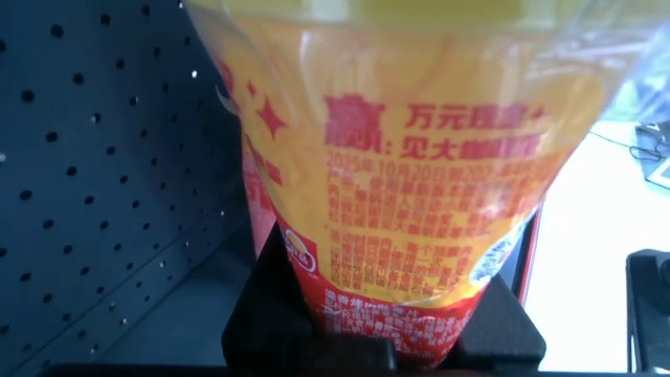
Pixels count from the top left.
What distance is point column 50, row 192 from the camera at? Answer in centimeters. Somewhere near 19.4 centimeters.
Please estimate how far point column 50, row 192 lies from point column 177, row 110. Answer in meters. Best guess: 0.095 meters.
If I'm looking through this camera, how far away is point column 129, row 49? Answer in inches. 8.1 inches, roughly.
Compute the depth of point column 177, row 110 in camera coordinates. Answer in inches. Maybe 9.9 inches.
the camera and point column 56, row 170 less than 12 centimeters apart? No
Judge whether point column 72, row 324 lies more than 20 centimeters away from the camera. Yes
